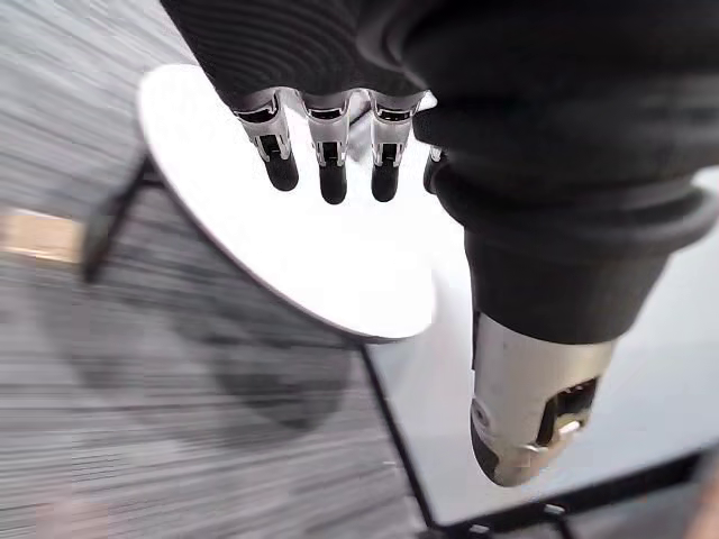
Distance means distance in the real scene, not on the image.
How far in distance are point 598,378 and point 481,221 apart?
0.050m

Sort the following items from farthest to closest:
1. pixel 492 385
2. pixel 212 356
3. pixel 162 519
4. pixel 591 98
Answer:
1. pixel 212 356
2. pixel 162 519
3. pixel 492 385
4. pixel 591 98

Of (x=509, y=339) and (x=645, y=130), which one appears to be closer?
(x=645, y=130)

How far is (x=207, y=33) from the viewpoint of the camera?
7.4 cm

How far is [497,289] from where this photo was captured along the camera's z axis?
75mm

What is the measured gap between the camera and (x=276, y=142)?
149mm

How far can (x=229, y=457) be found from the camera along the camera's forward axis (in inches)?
25.47

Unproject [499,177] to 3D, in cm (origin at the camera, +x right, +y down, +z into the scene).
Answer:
(2.3, -1.8, 6.0)

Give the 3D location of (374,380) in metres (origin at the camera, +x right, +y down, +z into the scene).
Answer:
(0.017, 0.298, 1.010)

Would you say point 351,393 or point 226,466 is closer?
point 226,466

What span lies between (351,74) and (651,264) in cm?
7.7

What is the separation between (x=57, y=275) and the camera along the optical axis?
0.618 m

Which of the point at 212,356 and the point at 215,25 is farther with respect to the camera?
the point at 212,356

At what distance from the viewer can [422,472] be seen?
0.870 meters

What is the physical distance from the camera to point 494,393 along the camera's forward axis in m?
0.092

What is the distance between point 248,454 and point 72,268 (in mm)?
487

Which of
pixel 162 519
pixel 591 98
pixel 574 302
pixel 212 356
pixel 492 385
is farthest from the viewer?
pixel 212 356

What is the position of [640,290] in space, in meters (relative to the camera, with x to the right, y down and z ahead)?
(0.052, 0.002, 0.065)

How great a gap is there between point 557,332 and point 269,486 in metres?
0.749

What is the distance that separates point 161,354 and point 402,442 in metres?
0.630

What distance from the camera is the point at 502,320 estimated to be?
0.078 metres

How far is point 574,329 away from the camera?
0.070 meters

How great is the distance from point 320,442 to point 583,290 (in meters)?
0.839
